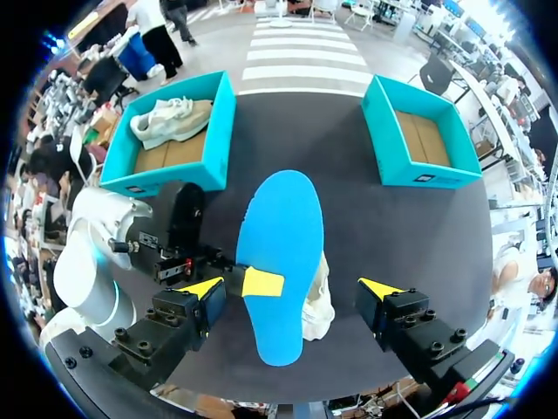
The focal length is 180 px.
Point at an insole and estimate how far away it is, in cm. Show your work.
Position in the image: (282, 229)
Edges: (236, 258), (315, 274)
Size in pixels = sqrt((315 - 236)^2 + (274 - 258)^2) = 81 px
True size: about 8.2 cm
Depth = focal length * true size / size in pixels = 180 * 8.2 / 81 = 18.2 cm
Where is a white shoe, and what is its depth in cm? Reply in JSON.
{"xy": [318, 303], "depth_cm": 30.1}
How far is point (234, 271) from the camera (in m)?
0.15
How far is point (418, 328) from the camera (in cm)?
4.7
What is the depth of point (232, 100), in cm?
44.1
